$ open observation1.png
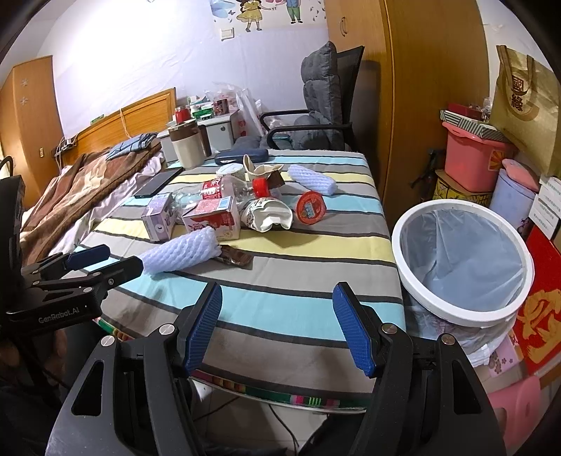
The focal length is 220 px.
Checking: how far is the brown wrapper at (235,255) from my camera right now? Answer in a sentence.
The z-distance from the camera to the brown wrapper at (235,255) is 26.6 centimeters.
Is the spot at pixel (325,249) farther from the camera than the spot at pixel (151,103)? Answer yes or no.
No.
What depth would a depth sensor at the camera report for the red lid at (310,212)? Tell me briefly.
The red lid at (310,212) sits 30.1 centimeters from the camera.
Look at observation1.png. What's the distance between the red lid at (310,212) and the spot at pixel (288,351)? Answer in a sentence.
The red lid at (310,212) and the spot at pixel (288,351) are 19.2 centimeters apart.
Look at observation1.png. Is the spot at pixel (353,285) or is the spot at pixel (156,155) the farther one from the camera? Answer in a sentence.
Of the spot at pixel (353,285) and the spot at pixel (156,155), the one sitting further away is the spot at pixel (156,155).
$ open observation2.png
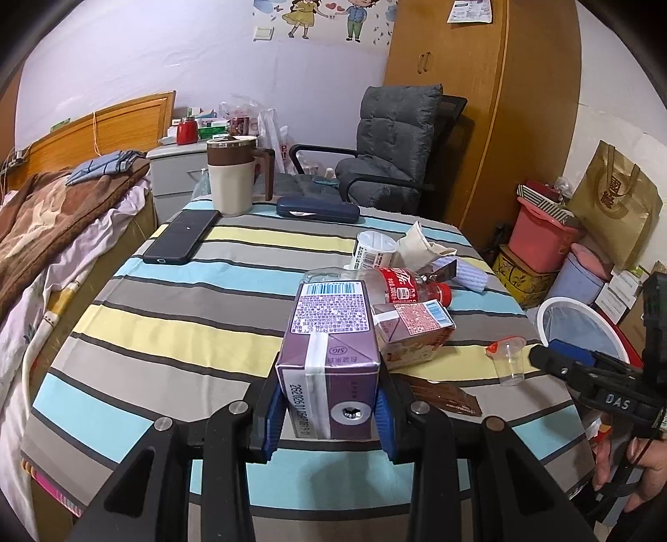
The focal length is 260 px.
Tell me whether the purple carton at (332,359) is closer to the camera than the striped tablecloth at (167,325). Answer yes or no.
Yes.
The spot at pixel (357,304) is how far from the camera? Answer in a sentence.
From the look of it, the spot at pixel (357,304) is 11.6 centimeters from the camera.
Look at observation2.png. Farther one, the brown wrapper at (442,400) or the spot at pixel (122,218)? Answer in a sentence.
Ranking the brown wrapper at (442,400) and the spot at pixel (122,218) by depth, the farther comes out as the spot at pixel (122,218).
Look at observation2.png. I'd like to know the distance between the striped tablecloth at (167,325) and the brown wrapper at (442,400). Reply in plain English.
Straight-line distance, the striped tablecloth at (167,325) to the brown wrapper at (442,400): 26.1 centimeters.
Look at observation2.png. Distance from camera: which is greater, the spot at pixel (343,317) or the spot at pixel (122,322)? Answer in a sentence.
Comparing the spot at pixel (122,322) and the spot at pixel (343,317), the more distant object is the spot at pixel (122,322).
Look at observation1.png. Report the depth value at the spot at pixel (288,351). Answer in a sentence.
From where the picture was taken, the spot at pixel (288,351) is about 16.8 centimeters away.
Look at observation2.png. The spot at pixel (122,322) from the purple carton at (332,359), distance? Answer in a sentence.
The segment joining the spot at pixel (122,322) and the purple carton at (332,359) has a length of 24.4 centimeters.
